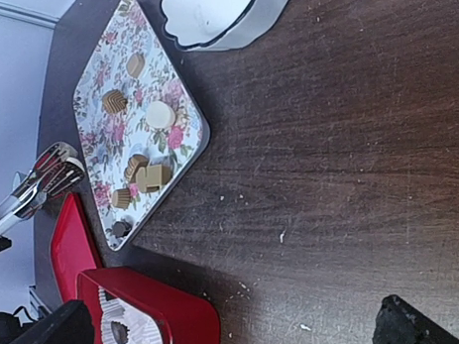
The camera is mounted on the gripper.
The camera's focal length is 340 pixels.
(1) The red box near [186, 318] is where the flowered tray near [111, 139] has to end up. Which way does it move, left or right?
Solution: right
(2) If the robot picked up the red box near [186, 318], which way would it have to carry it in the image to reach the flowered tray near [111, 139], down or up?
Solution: up
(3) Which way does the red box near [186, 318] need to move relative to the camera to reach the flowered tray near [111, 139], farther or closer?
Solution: farther
